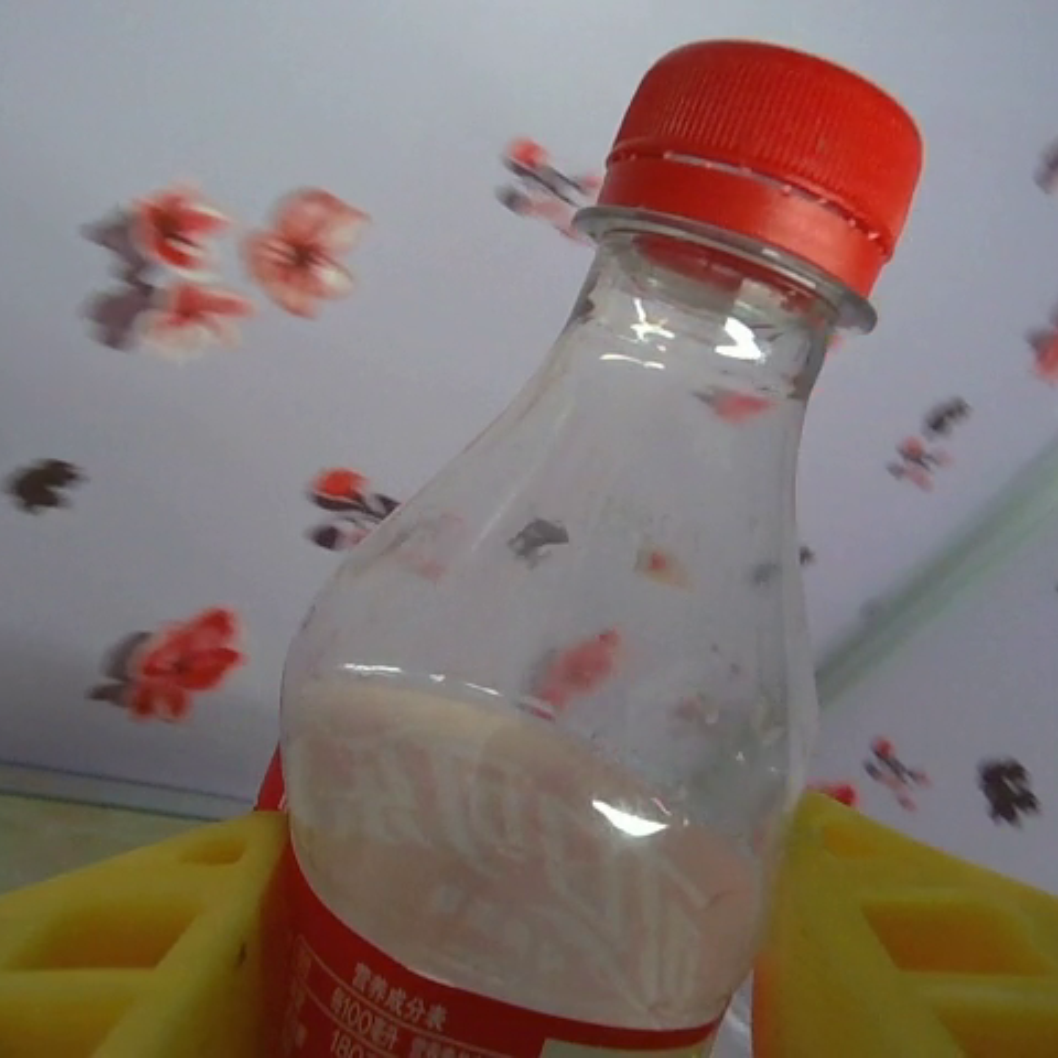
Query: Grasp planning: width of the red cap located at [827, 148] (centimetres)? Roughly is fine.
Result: 2 centimetres
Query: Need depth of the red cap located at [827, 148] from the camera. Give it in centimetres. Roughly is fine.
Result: 8 centimetres
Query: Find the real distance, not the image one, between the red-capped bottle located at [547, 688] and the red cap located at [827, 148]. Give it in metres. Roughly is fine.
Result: 0.05 metres
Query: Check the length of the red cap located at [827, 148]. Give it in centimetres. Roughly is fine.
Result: 3 centimetres
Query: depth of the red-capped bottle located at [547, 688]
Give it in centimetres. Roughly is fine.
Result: 7 centimetres
